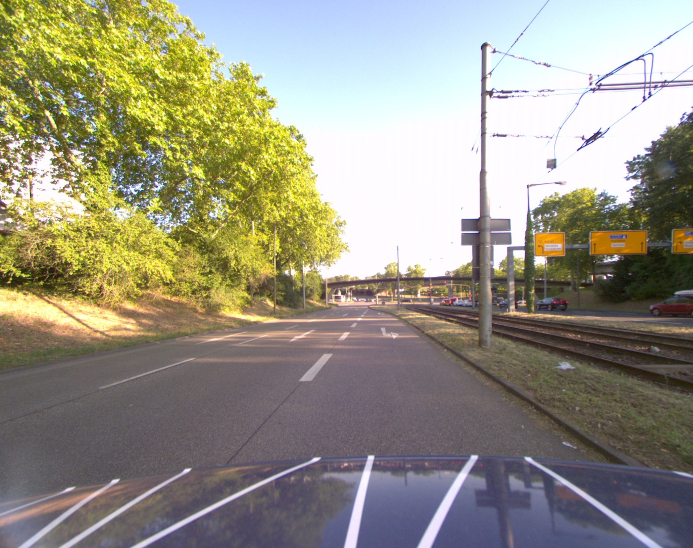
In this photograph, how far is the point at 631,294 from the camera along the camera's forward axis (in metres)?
34.4

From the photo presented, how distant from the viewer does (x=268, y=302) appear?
136ft

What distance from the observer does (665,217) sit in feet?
101

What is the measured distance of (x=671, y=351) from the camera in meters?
7.70

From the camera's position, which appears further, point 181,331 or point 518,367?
point 181,331

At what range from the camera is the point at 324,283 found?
230 feet

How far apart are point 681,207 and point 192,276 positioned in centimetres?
4697

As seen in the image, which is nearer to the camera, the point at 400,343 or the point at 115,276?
the point at 400,343

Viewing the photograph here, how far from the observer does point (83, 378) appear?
25.0ft

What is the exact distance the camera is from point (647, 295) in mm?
32660

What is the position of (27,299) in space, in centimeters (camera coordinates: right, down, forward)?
(-1413, 125, 1485)

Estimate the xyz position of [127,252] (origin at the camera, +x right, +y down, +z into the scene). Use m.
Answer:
(-10.97, -0.99, 16.62)

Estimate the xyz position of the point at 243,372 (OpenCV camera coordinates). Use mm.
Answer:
(-2437, 2405, 7400)

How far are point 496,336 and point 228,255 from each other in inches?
825

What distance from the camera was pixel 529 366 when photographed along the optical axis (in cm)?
595

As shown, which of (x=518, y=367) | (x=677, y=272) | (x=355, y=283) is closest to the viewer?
(x=518, y=367)

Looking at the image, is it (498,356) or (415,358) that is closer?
(498,356)

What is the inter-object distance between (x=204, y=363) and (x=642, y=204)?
51.3m

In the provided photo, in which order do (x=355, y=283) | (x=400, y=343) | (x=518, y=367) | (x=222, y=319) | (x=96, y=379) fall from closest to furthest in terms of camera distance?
(x=518, y=367) → (x=96, y=379) → (x=400, y=343) → (x=222, y=319) → (x=355, y=283)

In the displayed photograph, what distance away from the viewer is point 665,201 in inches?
1185

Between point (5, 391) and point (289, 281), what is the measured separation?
1540 inches

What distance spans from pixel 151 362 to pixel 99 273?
33.6 ft

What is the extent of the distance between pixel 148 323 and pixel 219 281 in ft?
24.9
